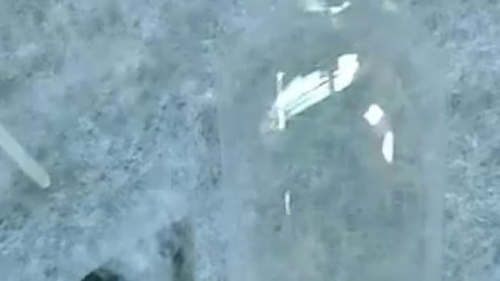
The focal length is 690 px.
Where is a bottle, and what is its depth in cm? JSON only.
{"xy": [332, 101], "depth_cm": 14.1}
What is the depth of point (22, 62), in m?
0.155
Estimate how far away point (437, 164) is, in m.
0.148
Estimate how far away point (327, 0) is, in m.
0.138
